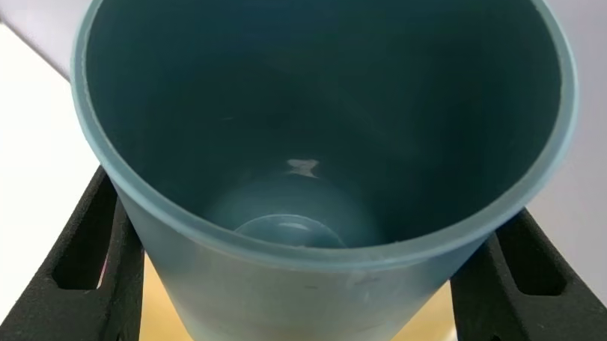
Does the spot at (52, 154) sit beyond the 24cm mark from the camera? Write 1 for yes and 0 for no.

1

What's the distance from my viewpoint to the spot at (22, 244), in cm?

32.0cm

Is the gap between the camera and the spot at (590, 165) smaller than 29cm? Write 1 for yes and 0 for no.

1

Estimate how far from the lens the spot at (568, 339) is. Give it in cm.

7.7cm

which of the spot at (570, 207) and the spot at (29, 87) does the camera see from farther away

The spot at (29, 87)

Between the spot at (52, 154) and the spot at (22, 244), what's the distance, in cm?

9.5cm

